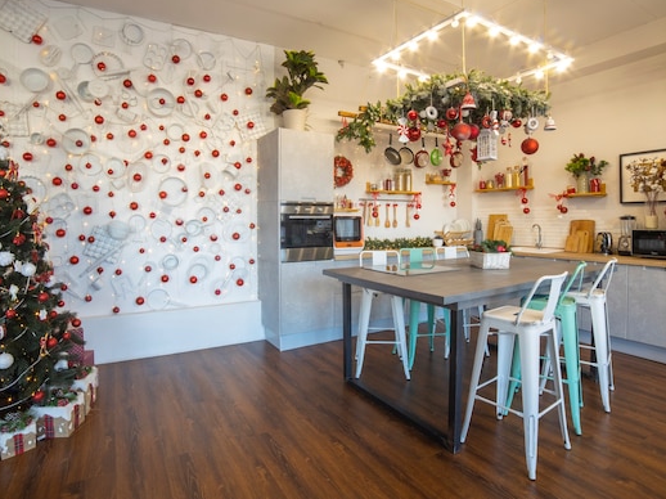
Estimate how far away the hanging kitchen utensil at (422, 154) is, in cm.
519.9
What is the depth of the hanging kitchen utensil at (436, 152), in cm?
410.9
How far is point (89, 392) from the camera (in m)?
2.605
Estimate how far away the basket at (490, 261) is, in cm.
291.8
